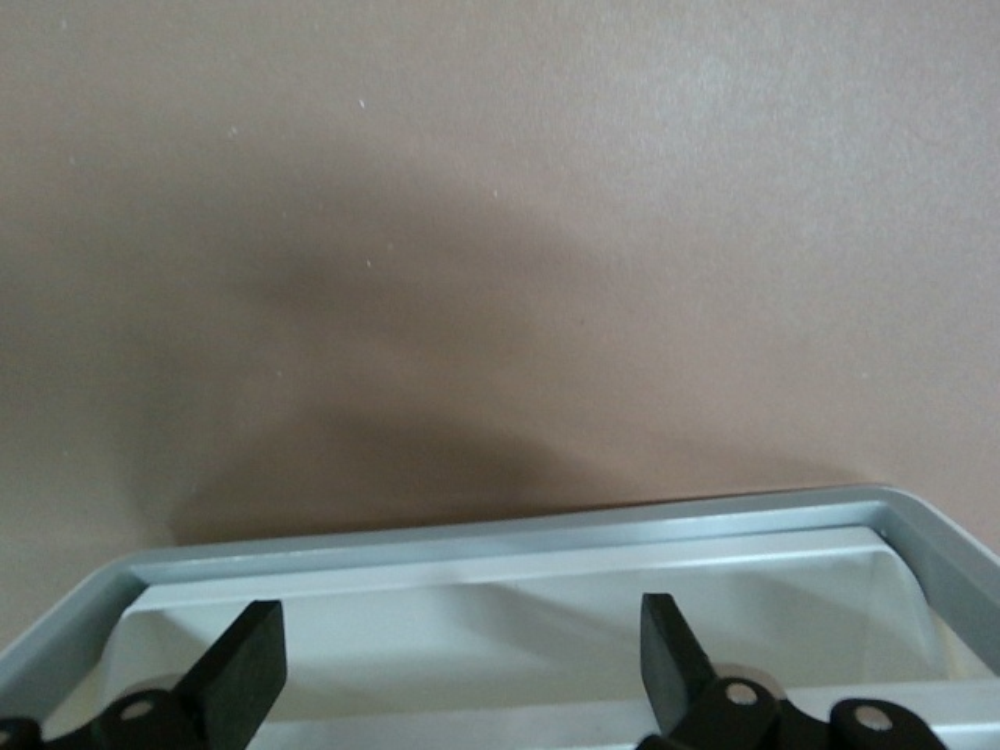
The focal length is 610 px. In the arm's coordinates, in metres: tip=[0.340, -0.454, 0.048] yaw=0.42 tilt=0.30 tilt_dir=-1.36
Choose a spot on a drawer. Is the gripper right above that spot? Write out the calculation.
Drawer: pixel (516, 539)
Going straight down, the gripper lands at: (466, 610)
Offset right in the image ≈ 0.013 m
Offset up in the image ≈ -0.001 m
Image right, in the arm's axes = (cos(yaw), sin(yaw)) = (cos(0.42), sin(0.42)) = (0.913, 0.408)
Image up, in the arm's axes = (-sin(yaw), cos(yaw)) = (-0.408, 0.913)
Move = offset right × image right + offset up × image up = 0.013 × (0.913, 0.408) + (-0.001) × (-0.408, 0.913) = (0.012, 0.004) m
Goal = tip + move = (0.340, -0.454) + (0.012, 0.004) = (0.352, -0.450) m
Length of the move = √(0.012² + 0.004²) = 0.013 m
Lined up (within 0.02 m)? 0.013 < 0.02, so yes
